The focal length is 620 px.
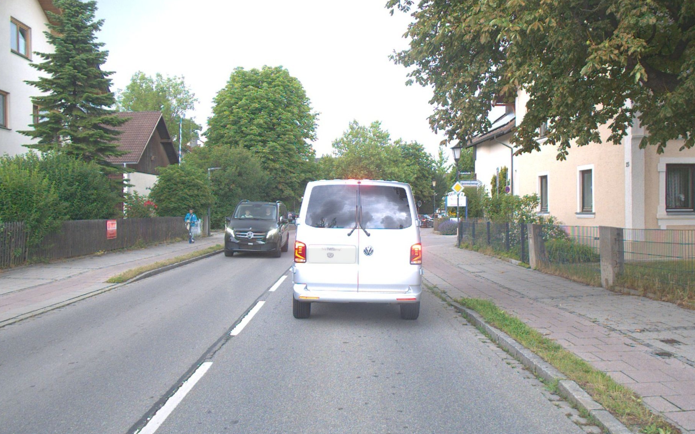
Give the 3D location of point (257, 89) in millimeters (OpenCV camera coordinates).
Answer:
(-8323, -11235, 56637)

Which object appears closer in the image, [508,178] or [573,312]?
[573,312]

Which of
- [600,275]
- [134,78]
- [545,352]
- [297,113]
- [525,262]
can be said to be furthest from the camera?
[297,113]

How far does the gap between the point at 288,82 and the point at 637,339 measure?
54.7 meters

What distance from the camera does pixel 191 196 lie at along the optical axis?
1207 inches

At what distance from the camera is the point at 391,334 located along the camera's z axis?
314 inches

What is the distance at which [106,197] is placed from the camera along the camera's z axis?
20.7m

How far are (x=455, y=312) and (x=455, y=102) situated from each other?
14.4ft

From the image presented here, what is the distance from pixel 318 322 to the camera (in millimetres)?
8508

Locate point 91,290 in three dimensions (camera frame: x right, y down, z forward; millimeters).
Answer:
(-4937, 1356, 11912)

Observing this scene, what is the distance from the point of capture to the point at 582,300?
10151 millimetres

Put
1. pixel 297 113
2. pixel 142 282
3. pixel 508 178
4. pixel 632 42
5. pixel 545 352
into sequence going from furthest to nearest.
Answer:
pixel 297 113 > pixel 508 178 > pixel 142 282 > pixel 632 42 > pixel 545 352

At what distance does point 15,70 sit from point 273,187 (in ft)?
105

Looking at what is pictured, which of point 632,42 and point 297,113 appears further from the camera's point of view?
point 297,113

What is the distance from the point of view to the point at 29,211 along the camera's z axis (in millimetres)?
15159

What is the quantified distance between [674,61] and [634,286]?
13.4 ft

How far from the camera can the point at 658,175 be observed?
1777cm

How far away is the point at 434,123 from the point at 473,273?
4463 mm

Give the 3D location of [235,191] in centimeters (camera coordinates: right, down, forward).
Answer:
(-768, -165, 4213)

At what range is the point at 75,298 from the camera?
10970 millimetres

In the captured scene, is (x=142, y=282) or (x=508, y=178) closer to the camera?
(x=142, y=282)

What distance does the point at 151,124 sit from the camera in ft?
159

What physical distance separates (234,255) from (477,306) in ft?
45.5
